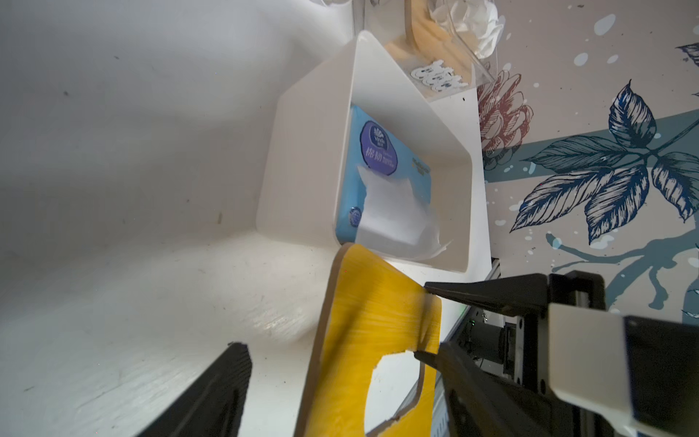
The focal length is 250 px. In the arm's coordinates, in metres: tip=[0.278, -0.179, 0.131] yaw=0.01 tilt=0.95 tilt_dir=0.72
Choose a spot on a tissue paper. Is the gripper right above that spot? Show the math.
Tissue paper: at (474, 14)
Going straight down, the gripper lands at: (224, 300)
Gap right in the image ≈ 0.167 m
Gap up in the image ≈ 0.236 m
Image right, in the arm's axes = (cos(yaw), sin(yaw)) = (cos(0.01), sin(0.01)) = (1.000, 0.010)
Image up, in the arm's axes = (-sin(yaw), cos(yaw)) = (-0.010, 1.000)
Move = gap right × image right + gap up × image up = 0.167 × (1.000, 0.010) + 0.236 × (-0.010, 1.000) = (0.165, 0.238) m
New position = tip + move = (0.278, -0.179) + (0.165, 0.238) = (0.443, 0.059) m
Length of the move = √(0.165² + 0.238²) = 0.290 m
Lined up (within 0.02 m)? 0.290 ≥ 0.02, so no
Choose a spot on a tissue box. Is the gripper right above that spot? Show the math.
Tissue box: at (377, 150)
Going straight down, the gripper lands at: (224, 300)
Gap right in the image ≈ 0.087 m
Gap up in the image ≈ 0.107 m
Image right, in the arm's axes = (cos(yaw), sin(yaw)) = (cos(0.01), sin(0.01)) = (1.000, 0.010)
Image up, in the arm's axes = (-sin(yaw), cos(yaw)) = (-0.010, 1.000)
Move = gap right × image right + gap up × image up = 0.087 × (1.000, 0.010) + 0.107 × (-0.010, 1.000) = (0.086, 0.108) m
New position = tip + move = (0.278, -0.179) + (0.086, 0.108) = (0.364, -0.071) m
Length of the move = √(0.086² + 0.108²) = 0.138 m
Lined up (within 0.02 m)? 0.138 ≥ 0.02, so no
